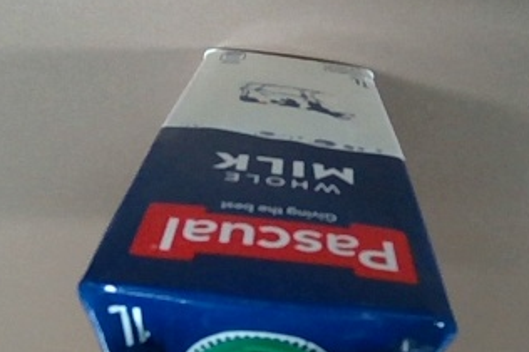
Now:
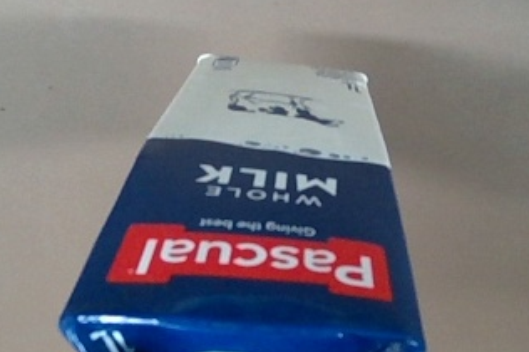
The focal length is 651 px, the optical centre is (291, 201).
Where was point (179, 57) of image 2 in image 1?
hidden
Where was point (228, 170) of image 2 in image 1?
moved
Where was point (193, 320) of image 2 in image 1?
moved
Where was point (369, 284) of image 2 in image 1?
moved
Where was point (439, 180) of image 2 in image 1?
out of view
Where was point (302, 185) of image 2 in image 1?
moved
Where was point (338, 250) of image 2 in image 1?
moved
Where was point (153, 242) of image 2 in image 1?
moved
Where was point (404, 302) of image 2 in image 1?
on the gripper
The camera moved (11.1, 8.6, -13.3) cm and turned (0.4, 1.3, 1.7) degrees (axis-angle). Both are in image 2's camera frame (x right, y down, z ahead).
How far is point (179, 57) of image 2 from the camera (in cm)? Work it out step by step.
Match in image 1: hidden, so can't triangulate
Estimated depth: about 44.5 cm
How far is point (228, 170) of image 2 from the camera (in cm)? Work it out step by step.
Match in image 1: it moved, so can't triangulate
Estimated depth: about 16.7 cm
